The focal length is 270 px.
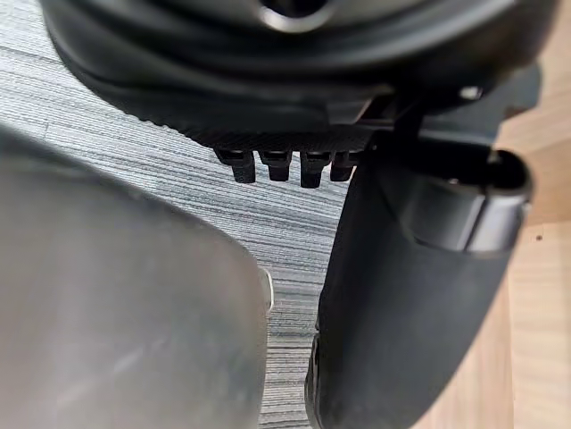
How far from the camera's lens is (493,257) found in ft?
0.147

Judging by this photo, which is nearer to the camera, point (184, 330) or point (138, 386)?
point (138, 386)

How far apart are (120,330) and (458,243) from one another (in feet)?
0.367

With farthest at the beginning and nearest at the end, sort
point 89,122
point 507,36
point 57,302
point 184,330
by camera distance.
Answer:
point 89,122
point 184,330
point 57,302
point 507,36

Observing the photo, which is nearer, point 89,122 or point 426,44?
point 426,44

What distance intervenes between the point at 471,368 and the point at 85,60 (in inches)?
28.58

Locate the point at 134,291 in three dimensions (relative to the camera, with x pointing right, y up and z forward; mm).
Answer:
(-67, -27, 110)

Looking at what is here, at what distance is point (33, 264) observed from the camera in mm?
95

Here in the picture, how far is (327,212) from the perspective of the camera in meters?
0.572

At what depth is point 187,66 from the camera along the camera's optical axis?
0.043 metres

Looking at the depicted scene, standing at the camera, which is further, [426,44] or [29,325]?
[29,325]

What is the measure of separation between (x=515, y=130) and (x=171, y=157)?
0.493 meters

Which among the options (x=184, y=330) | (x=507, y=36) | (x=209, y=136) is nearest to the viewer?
(x=507, y=36)

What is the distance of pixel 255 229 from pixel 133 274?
1.260 ft

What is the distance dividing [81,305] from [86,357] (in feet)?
0.060

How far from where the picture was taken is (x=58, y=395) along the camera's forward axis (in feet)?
0.251

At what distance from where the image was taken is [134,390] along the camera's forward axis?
0.093 metres

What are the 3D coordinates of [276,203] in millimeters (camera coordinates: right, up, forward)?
(-42, 47, 529)

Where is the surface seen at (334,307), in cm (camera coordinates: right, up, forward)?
(0.8, -1.8, 6.0)

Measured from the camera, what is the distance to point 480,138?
0.154 feet

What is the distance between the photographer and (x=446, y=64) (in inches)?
1.57

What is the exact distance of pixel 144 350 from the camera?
102 mm

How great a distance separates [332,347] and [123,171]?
48.3 centimetres
